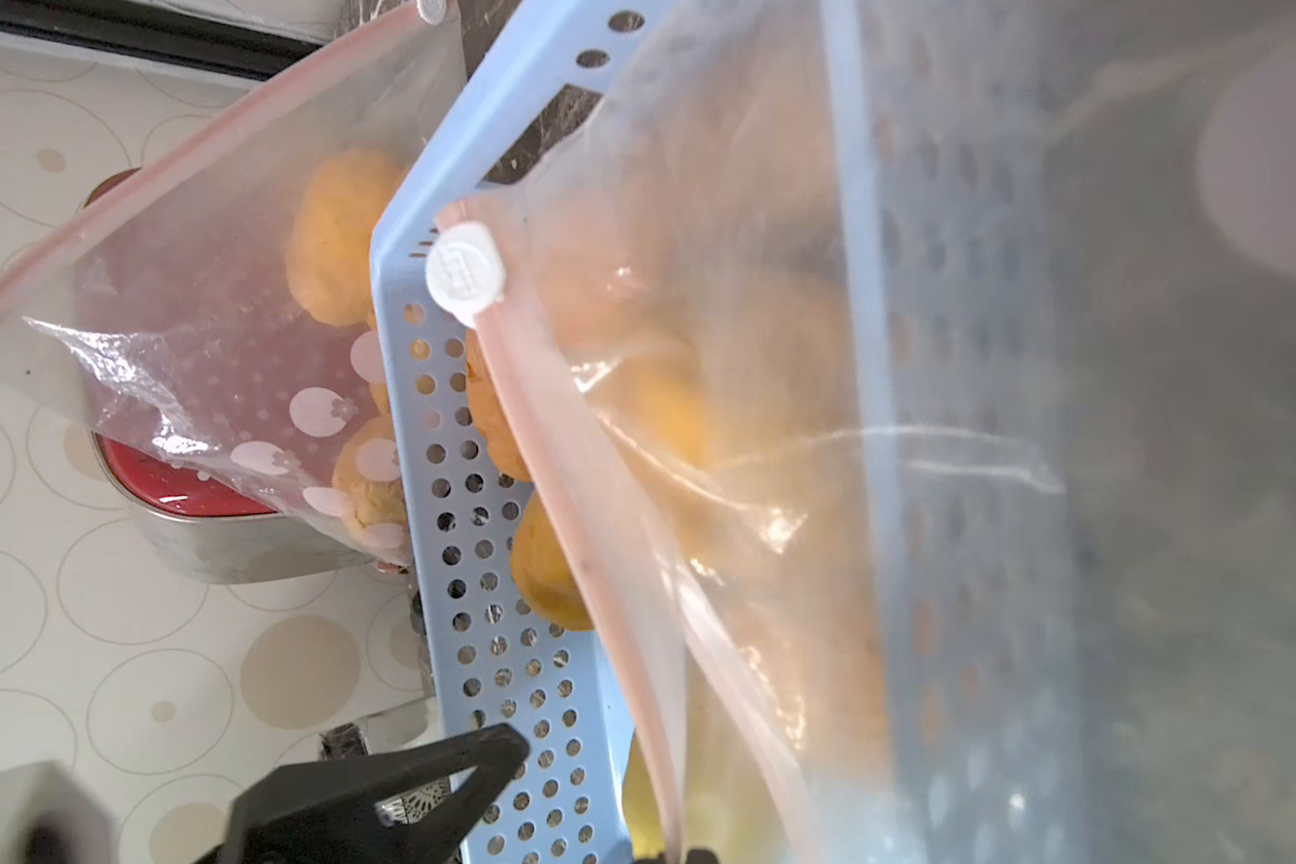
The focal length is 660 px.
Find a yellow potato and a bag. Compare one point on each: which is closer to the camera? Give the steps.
Yellow potato: at (355, 182), depth: about 32.9 cm
Bag: at (180, 319), depth: about 28.7 cm
Compare the depths: 28.7 < 32.9
Closer to the camera: bag
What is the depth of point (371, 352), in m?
0.317
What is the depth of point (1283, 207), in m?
0.116
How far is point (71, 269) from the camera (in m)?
0.262
